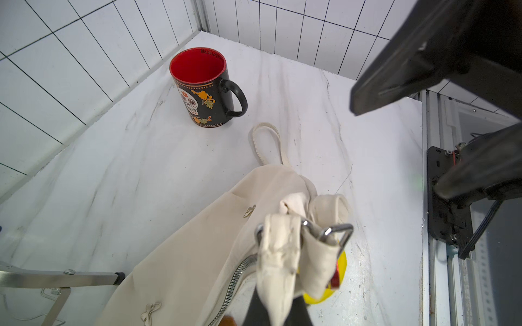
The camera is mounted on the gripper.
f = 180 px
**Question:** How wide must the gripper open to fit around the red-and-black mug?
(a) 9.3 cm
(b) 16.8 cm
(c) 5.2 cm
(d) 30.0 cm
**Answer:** a

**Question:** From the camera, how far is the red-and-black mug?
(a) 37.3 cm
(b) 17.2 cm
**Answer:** a

